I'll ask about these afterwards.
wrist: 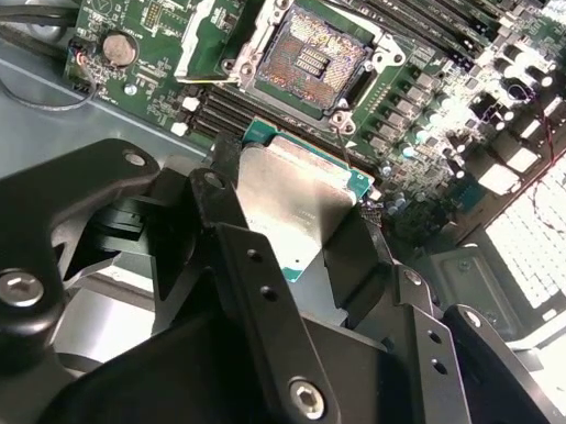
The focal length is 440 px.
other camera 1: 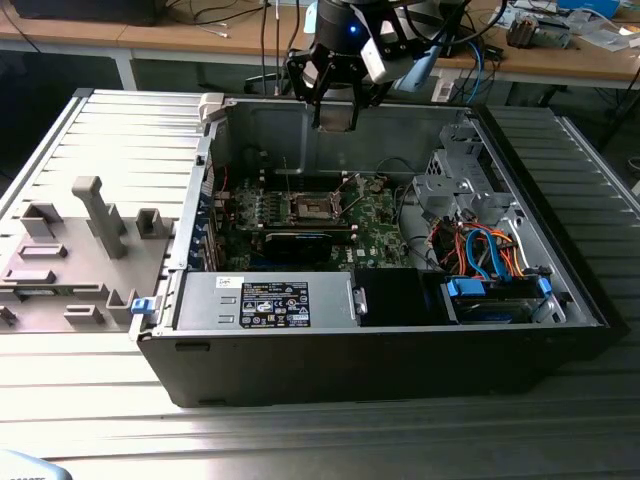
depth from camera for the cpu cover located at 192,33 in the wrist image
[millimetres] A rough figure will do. About 271 mm.
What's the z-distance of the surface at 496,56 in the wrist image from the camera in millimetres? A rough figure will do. About 281 mm.
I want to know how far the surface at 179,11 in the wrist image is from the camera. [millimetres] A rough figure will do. About 264 mm.
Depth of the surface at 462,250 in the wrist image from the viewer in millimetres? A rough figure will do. About 311 mm.
